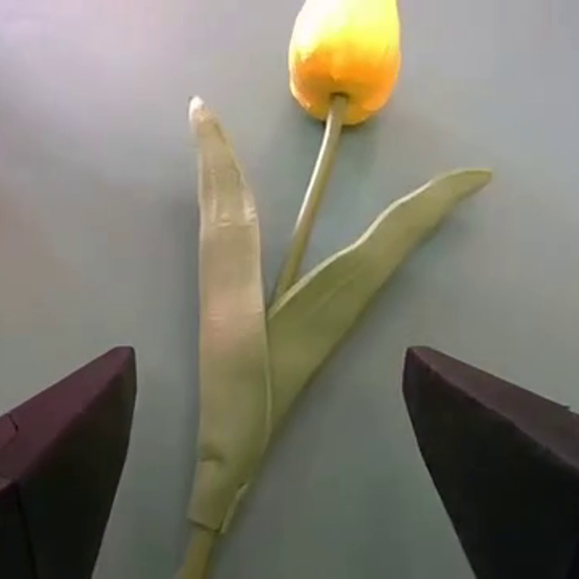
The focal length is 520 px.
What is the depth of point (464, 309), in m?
0.141
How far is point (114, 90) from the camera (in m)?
0.181
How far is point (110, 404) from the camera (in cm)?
8.7
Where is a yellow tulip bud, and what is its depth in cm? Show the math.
Location: (344, 41)
Edge pixels: (288, 61), (399, 61)
Apparent span = 399 − 288 = 111 px
True span ≈ 3.3 cm
Distance = focal length × true span / apparent span = 520 × 3.3 / 111 = 15.5 cm
